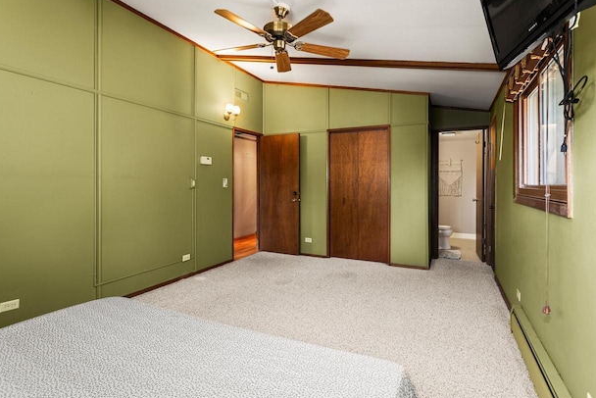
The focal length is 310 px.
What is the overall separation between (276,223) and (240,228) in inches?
70.9

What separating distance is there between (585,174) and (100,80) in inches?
147

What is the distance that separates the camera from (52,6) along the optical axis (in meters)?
2.65

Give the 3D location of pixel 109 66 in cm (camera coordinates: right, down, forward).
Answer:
(-186, -131, 309)

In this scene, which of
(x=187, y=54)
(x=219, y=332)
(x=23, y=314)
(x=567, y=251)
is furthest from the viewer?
(x=187, y=54)

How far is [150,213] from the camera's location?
11.7 ft

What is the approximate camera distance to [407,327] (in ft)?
8.65

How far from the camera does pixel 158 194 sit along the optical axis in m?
3.65

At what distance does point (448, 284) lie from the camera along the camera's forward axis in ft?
12.4

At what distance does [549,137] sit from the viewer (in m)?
2.14

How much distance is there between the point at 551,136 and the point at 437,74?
177 centimetres

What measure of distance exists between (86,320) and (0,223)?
5.28 ft

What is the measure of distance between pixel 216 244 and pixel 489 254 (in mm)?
4044

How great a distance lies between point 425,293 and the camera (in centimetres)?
348

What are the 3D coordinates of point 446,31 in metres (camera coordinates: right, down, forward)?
(1.22, -1.37, 2.56)

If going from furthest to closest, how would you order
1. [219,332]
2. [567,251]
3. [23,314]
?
[23,314]
[567,251]
[219,332]

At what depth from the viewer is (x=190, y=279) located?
398 centimetres

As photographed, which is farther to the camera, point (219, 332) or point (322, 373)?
point (219, 332)

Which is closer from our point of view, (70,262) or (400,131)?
(70,262)

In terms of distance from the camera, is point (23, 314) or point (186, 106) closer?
point (23, 314)

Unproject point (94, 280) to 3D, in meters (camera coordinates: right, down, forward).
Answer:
(-1.94, 0.78, 3.02)

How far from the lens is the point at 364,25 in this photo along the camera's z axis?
9.02ft

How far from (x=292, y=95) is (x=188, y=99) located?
188 centimetres
